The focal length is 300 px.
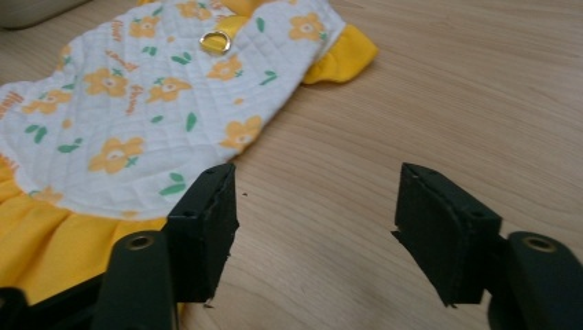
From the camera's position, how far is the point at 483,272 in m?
0.067

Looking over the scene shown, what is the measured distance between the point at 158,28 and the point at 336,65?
0.150m

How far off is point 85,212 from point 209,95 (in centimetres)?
10.3

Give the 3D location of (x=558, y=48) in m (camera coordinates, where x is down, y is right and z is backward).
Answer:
(-0.089, 0.206, -0.229)

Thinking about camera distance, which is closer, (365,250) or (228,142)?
(365,250)

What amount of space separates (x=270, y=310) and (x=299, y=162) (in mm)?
80

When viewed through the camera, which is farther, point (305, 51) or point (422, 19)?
point (422, 19)

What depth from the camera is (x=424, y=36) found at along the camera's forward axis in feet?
0.819

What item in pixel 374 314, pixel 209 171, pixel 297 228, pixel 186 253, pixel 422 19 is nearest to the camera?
pixel 186 253

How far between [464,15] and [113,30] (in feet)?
1.000

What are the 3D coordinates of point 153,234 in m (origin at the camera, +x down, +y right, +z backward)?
(0.016, -0.031, -0.067)

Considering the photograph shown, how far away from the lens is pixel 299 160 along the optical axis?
17.7cm

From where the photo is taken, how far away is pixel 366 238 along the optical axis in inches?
5.71

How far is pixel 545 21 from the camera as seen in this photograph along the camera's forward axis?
0.830ft

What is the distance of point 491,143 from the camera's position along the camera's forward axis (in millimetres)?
176

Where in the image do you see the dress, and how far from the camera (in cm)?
(136, 117), 20.3 cm

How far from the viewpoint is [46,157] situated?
0.190m

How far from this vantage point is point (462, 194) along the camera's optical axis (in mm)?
76
